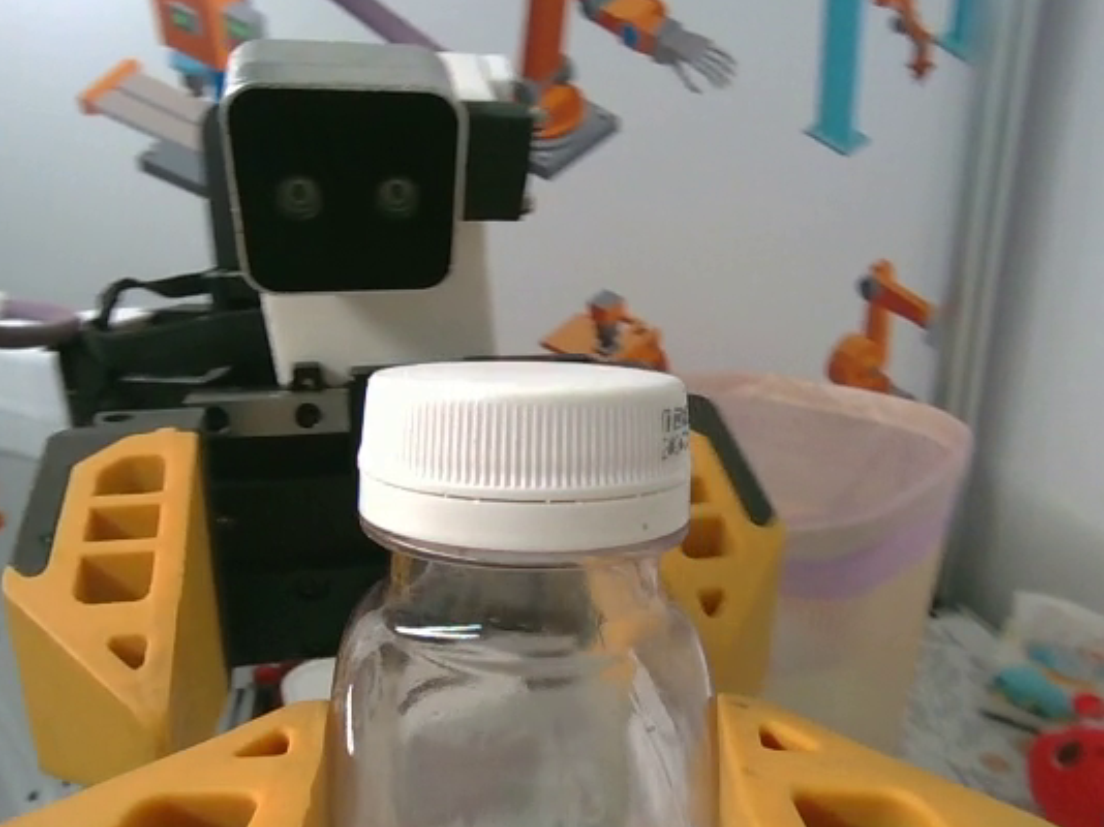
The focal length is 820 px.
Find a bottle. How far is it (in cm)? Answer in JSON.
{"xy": [524, 772], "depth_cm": 8.2}
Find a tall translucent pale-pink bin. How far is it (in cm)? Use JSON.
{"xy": [859, 468], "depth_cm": 62.8}
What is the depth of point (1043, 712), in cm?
66.1
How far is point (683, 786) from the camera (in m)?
0.087
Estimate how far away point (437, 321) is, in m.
0.189
